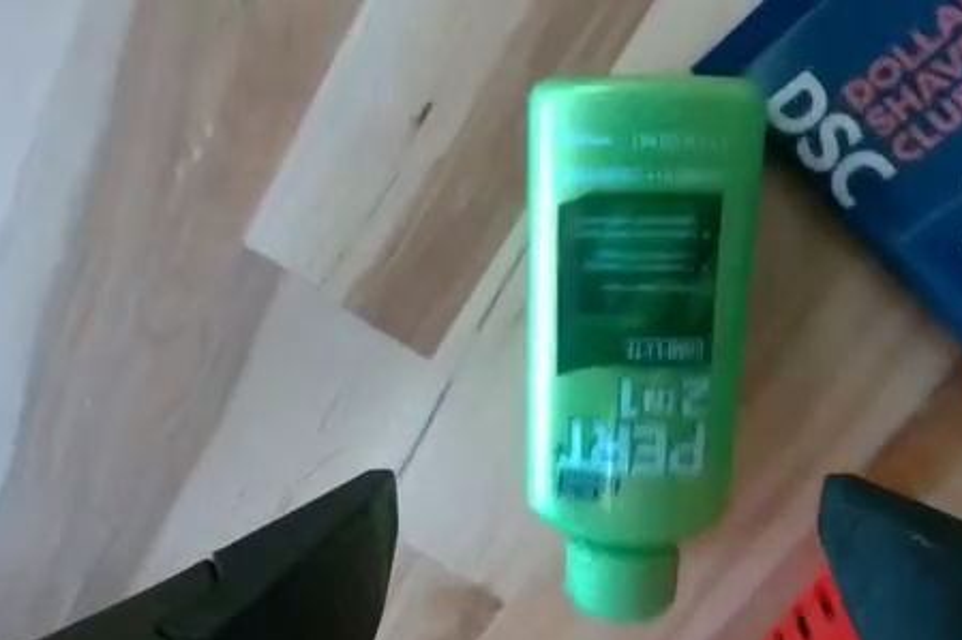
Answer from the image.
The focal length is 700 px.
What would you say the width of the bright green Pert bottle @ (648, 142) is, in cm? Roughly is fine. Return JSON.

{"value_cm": 4}

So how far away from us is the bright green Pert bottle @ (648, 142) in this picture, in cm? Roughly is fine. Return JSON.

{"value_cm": 10}

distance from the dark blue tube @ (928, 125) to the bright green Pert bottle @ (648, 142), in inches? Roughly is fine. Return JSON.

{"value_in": 2}

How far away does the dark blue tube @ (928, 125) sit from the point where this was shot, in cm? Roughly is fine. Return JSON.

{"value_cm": 11}

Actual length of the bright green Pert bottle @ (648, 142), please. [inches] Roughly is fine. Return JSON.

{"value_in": 4}

